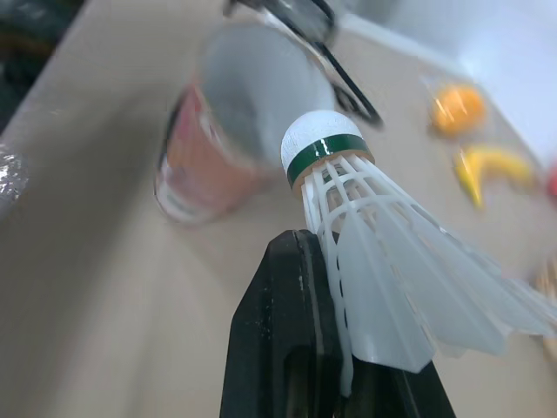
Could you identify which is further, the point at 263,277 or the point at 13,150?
the point at 13,150

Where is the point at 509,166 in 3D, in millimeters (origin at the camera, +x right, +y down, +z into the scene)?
(329, -62, 484)

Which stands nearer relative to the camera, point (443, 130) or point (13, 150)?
point (13, 150)

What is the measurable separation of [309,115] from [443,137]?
1.572 ft

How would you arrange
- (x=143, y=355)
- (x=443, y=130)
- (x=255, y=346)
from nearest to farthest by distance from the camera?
(x=255, y=346) → (x=143, y=355) → (x=443, y=130)

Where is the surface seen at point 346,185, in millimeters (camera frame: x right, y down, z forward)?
(17, -6, 86)

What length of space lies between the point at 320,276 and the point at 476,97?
0.523m

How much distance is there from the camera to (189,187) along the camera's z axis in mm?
197

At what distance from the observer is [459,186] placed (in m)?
0.456

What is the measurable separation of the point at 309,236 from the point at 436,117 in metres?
0.501

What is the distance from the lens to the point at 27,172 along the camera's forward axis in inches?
9.01

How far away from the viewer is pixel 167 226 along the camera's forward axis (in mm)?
254

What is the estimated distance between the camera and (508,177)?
499 mm

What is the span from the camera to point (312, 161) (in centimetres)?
9.3

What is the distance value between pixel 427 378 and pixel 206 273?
0.677ft

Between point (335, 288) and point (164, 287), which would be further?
point (164, 287)

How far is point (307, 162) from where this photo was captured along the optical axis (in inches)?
3.72

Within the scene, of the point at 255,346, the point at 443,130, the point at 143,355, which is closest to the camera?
the point at 255,346

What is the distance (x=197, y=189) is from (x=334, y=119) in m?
0.116

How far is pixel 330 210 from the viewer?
0.083 m

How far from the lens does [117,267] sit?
224mm

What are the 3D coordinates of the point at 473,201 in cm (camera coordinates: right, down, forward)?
(25.5, -1.1, 44.7)

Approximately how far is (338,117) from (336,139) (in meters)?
0.010
